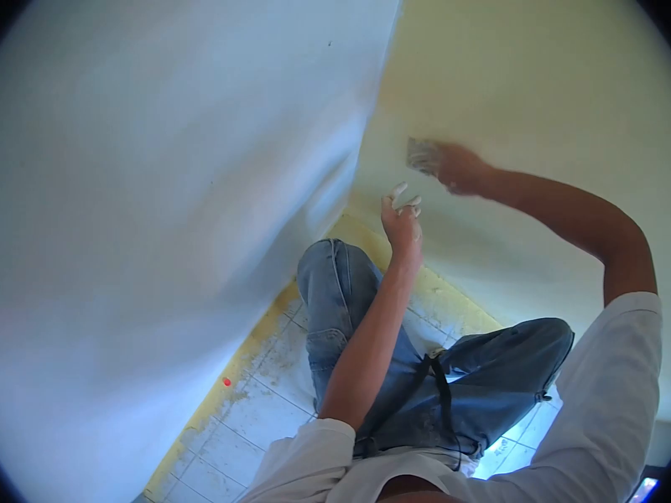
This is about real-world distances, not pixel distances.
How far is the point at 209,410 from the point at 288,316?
22.85 inches

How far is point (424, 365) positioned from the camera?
0.45 metres

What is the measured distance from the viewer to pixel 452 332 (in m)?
1.00

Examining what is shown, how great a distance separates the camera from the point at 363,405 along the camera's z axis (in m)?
0.34

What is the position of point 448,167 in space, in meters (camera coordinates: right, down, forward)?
(0.206, -0.153, 0.417)

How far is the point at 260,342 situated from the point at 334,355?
0.66m

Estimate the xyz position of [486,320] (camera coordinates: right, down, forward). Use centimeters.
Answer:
(70.6, 32.1, 102.3)

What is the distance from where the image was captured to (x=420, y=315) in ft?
3.29

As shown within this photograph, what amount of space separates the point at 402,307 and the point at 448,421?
280 mm

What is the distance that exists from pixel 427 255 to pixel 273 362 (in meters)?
0.76

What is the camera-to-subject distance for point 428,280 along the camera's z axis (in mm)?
1038

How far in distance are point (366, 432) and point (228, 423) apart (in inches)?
32.20

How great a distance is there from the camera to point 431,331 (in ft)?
3.30

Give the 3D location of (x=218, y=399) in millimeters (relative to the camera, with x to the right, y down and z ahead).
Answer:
(-493, 629, 874)

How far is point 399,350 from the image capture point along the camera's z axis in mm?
442

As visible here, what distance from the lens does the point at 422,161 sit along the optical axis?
498mm

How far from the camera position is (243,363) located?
3.027ft

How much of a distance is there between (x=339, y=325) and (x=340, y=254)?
11.9 cm
